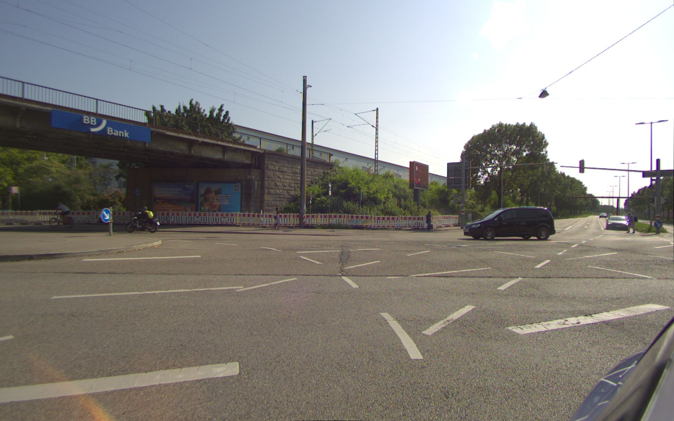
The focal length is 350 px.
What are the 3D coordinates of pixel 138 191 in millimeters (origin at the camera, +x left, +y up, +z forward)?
(15444, 1175, 27747)

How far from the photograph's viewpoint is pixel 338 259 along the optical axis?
943 cm

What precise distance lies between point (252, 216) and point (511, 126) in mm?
35110

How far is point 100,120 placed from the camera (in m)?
19.9

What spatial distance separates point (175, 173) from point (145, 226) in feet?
29.4

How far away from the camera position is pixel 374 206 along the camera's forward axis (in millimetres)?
30589

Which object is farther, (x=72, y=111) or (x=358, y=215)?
(x=358, y=215)

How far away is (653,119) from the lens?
110 feet

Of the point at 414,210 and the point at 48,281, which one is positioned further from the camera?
the point at 414,210

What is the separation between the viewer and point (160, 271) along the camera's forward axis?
25.9 feet

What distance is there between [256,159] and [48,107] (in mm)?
14708

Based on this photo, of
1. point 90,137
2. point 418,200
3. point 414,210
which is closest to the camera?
point 90,137

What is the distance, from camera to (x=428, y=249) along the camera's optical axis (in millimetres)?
11793

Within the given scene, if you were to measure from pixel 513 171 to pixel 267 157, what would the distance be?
33.3 meters

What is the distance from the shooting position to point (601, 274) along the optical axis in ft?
24.6

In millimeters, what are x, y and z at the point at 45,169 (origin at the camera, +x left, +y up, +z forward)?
(28145, 3518, 34197)

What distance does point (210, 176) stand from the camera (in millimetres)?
29395

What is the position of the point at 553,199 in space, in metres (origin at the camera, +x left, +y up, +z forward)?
(-48.86, 1.60, 76.91)

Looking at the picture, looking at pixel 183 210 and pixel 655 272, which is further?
pixel 183 210

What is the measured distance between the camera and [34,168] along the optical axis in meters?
33.0

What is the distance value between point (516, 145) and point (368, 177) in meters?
26.9

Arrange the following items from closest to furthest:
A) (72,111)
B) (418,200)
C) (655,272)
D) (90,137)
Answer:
(655,272), (72,111), (90,137), (418,200)

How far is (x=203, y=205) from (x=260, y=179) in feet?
17.1
